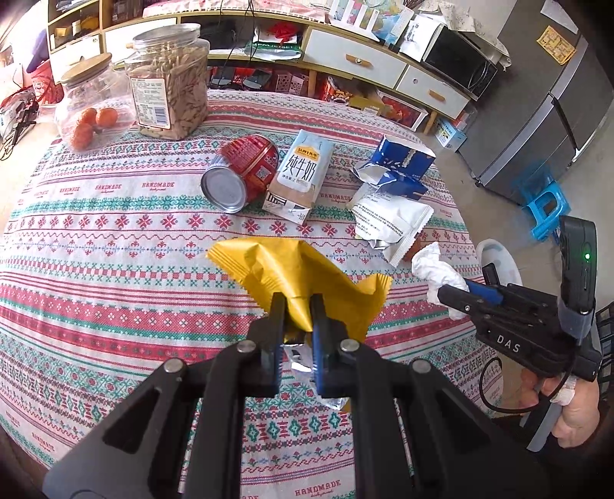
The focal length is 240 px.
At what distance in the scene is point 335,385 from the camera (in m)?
0.06

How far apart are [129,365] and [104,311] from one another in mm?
54

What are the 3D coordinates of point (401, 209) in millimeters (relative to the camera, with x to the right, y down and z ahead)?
(114, -35, 240)

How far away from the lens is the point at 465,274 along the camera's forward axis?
0.28 meters

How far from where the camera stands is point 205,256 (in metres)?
0.20

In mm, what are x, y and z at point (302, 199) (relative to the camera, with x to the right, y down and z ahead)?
(6, -40, 223)

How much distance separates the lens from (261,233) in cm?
23.5

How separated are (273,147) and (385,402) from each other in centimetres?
24.6

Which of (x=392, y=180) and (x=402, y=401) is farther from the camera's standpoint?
(x=392, y=180)

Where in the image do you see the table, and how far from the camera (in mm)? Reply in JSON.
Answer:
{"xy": [115, 245], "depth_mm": 183}

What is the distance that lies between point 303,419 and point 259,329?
13.4 centimetres

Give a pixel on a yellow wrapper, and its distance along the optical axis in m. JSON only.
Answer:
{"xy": [307, 276], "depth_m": 0.114}

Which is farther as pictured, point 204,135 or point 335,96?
point 335,96

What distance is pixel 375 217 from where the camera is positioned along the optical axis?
0.25 metres

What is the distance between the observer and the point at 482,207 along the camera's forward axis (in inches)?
39.82

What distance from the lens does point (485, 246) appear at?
0.36m

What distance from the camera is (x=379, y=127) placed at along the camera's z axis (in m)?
0.40

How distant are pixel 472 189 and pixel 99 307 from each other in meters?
1.55

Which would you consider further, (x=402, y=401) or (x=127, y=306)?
(x=127, y=306)
